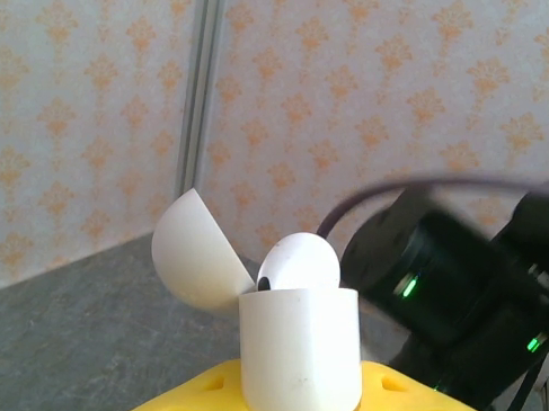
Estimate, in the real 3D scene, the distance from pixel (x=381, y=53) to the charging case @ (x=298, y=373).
27.2 inches
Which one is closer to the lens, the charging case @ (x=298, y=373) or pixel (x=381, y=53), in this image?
the charging case @ (x=298, y=373)
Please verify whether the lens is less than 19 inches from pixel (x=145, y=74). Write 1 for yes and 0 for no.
0
